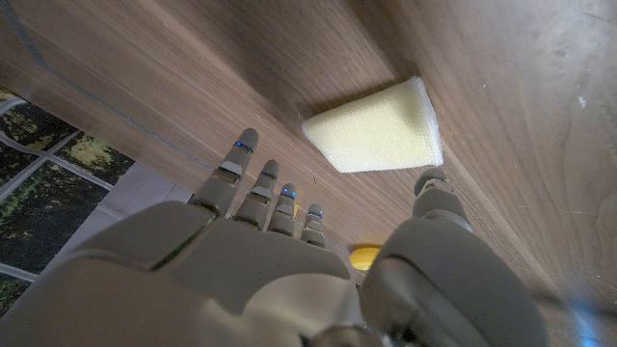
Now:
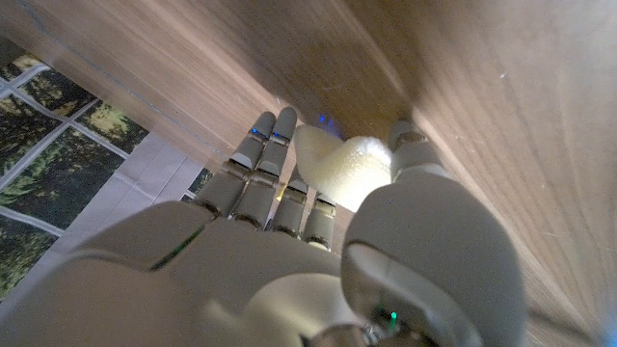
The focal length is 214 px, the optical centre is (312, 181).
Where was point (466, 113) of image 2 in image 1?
[459, 114]
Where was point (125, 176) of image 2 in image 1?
[110, 209]
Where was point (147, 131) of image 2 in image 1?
[132, 160]
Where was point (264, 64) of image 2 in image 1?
[292, 86]
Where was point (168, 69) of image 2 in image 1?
[185, 96]
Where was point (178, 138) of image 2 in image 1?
[171, 164]
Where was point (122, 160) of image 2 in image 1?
[106, 192]
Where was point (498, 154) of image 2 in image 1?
[483, 144]
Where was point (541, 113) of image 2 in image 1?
[511, 110]
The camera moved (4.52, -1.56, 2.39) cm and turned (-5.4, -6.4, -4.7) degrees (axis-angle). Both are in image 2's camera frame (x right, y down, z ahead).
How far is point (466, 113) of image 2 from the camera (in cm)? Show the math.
Same point in image 1: (459, 114)
Lens distortion: small
With the camera's turn undone = (459, 114) rotated by (5.4, 6.4, 4.7) degrees = (510, 99)
Parallax in x = 510 − 466 = 44 px
Pixels from centre = 510 − 312 = 198 px
Depth = (focal length × move right − pixels from centre × move ahead) / parallax = (214 × 4.52 − 198 × 2.39) / 44 = (967.28 − 473.22) / 44 = 494.06 / 44 = 11.2 cm
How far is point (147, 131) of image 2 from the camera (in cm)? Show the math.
Same point in image 1: (132, 160)
Lens distortion: small
With the camera's turn undone = (132, 160) rotated by (5.4, 6.4, 4.7) degrees = (170, 129)
Parallax in x = 170 − 147 = 23 px
Pixels from centre = 170 − 312 = -142 px
Depth = (focal length × move right − pixels from centre × move ahead) / parallax = (214 × 4.52 − (-142) × 2.39) / 23 = (967.28 − (-339.38)) / 23 = 1306.66 / 23 = 56.8 cm
